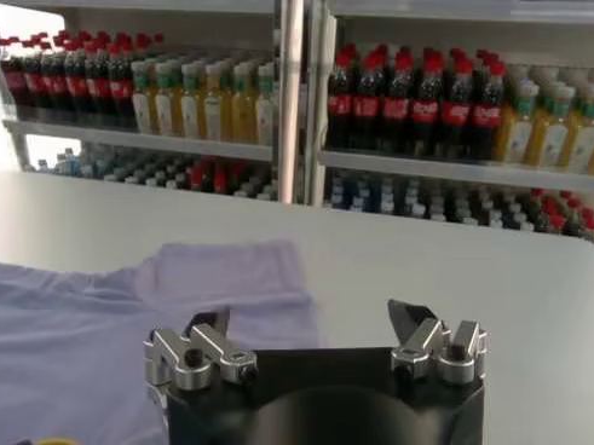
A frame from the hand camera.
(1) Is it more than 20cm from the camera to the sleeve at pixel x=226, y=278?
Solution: yep
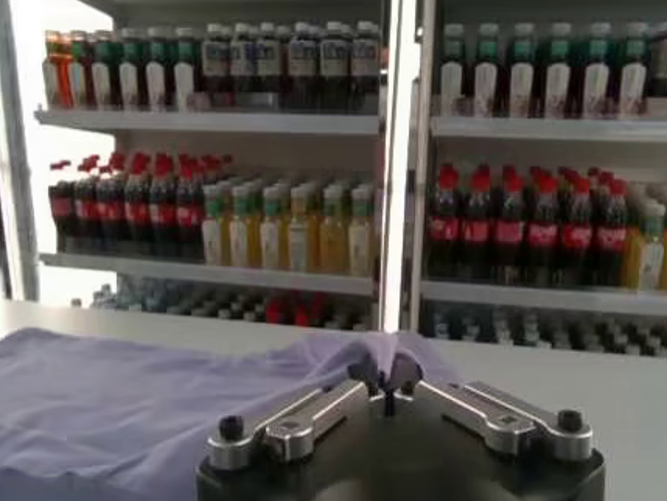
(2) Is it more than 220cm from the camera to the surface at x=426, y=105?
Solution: nope
